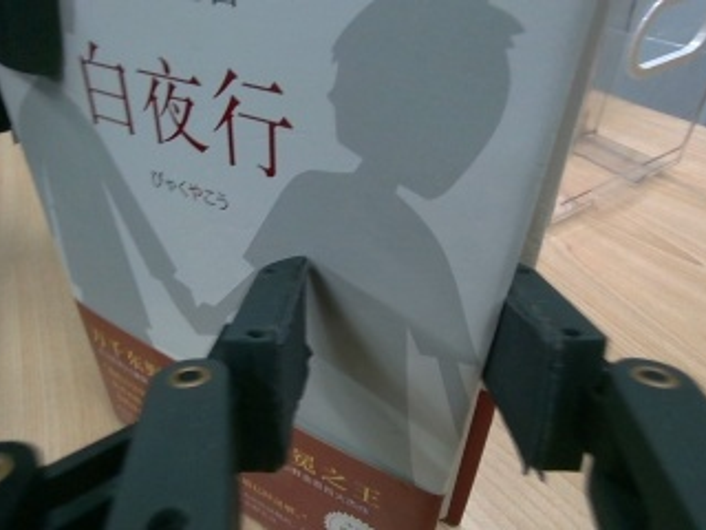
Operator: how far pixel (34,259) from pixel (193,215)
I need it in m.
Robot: 0.275
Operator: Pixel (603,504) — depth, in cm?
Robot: 6.7
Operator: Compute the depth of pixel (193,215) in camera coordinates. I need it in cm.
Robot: 10.5
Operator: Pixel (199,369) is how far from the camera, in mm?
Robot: 67
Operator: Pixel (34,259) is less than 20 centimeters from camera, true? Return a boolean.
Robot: false
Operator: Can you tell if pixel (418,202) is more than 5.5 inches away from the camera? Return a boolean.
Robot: false
